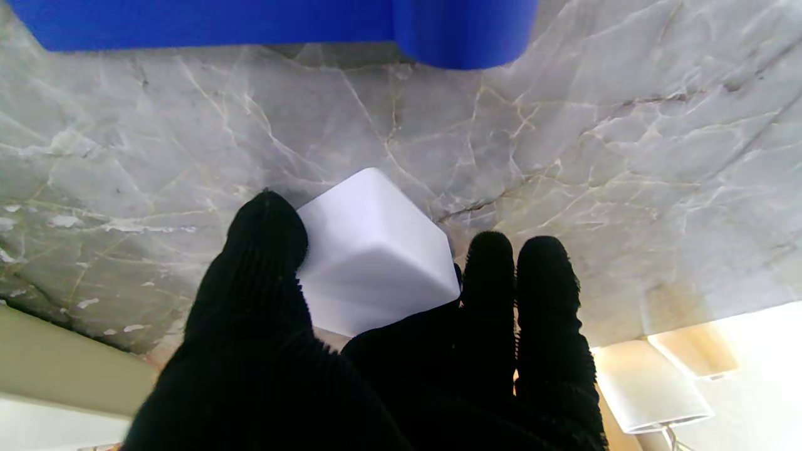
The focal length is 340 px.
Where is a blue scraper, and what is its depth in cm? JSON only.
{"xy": [263, 22], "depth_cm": 6.9}
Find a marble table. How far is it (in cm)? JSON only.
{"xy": [595, 145], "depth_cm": 11.9}
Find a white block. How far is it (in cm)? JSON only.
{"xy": [376, 256], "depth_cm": 10.0}
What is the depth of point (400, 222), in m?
0.11
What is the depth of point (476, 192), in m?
0.13
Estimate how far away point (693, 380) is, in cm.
29.1
